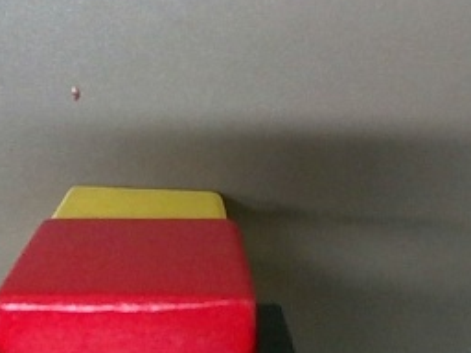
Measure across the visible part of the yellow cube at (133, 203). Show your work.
Actual span ≈ 4.9 cm
Opposite edges: (61, 203), (223, 203)
Span in the image = 223 - 61 = 162 px
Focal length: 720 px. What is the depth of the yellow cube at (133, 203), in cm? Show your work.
Distance from the camera = focal length · actual span / span in the image = 720 · 4.9 / 162 = 21.8 cm
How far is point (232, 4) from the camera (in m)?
0.227
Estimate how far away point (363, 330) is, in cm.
23.4
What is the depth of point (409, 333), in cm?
23.4
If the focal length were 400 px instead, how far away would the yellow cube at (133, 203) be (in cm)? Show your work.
Distance from the camera = focal length · actual span / span in the image = 400 · 4.9 / 162 = 12.1 cm
